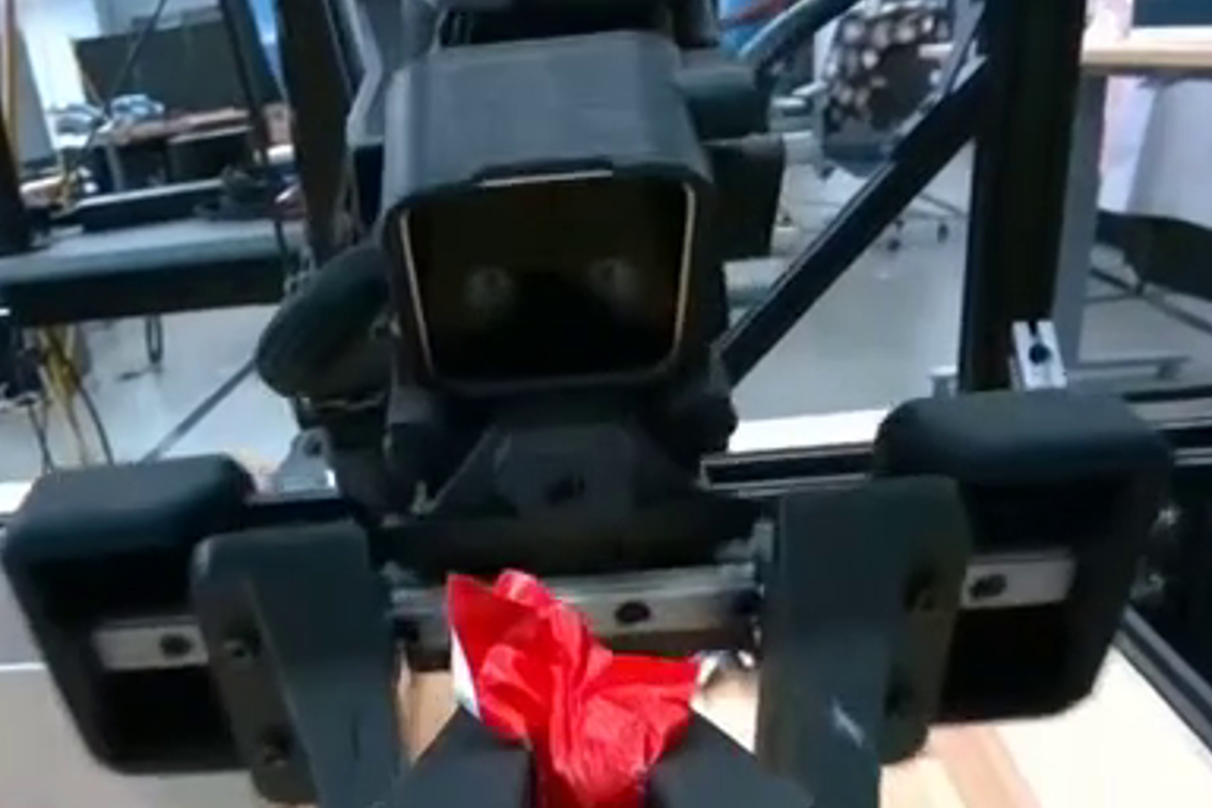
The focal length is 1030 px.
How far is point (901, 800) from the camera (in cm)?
38.0
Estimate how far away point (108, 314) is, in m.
0.996
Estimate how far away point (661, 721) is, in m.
0.090
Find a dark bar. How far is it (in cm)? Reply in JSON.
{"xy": [1011, 216], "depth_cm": 52.6}
